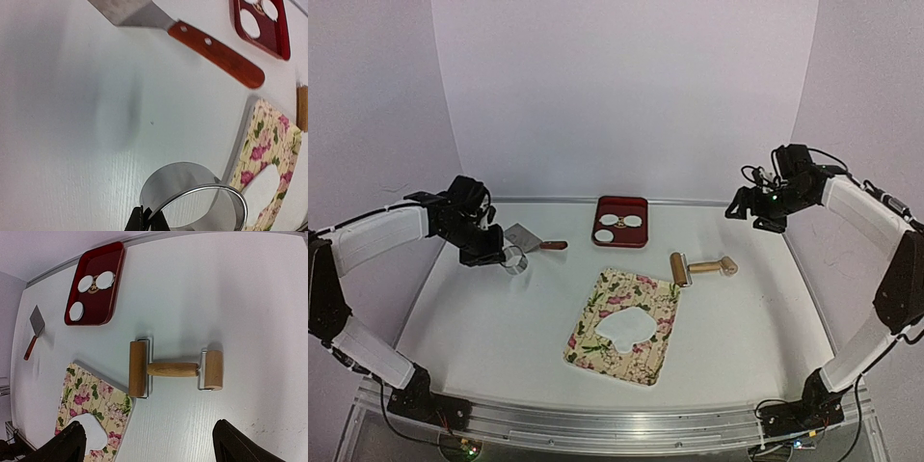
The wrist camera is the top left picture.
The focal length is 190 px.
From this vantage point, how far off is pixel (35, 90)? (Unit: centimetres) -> 18.6 cm.
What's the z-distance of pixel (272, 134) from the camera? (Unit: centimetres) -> 31.9 cm.
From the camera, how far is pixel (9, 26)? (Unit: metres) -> 0.168 m.
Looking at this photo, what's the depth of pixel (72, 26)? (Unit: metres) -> 0.198 m.
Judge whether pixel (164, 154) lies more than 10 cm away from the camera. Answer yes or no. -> Yes.
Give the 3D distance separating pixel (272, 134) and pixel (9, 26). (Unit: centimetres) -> 46.9 cm.
